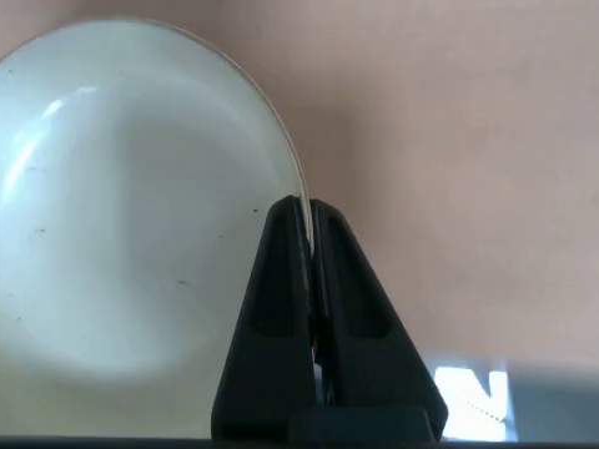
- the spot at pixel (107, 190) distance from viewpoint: 16.6 cm.
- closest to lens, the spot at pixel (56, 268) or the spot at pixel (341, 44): The spot at pixel (56, 268).
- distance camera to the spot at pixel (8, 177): 16.7 cm.
